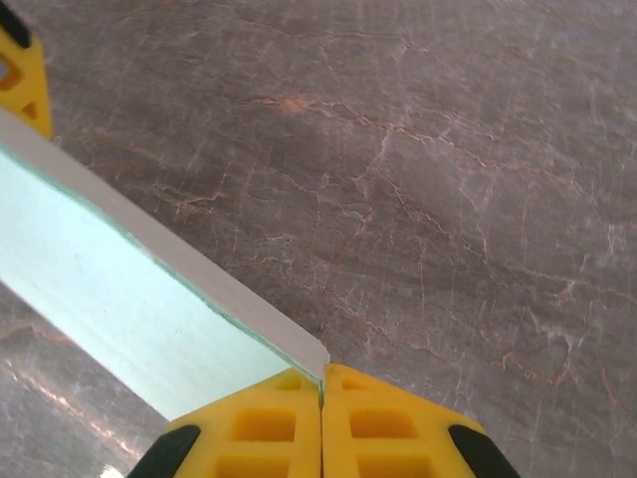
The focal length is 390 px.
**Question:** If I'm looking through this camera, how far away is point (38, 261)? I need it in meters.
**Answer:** 0.113 m.

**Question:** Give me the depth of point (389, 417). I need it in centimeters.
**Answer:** It's roughly 7.2 cm from the lens.

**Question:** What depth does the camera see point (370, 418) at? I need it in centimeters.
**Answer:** The camera is 7.2 cm from point (370, 418).

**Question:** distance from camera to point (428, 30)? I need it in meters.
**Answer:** Approximately 0.257 m.

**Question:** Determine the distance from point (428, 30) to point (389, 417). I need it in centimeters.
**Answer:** About 25.8 cm, straight-line.

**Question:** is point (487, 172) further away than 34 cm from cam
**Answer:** no

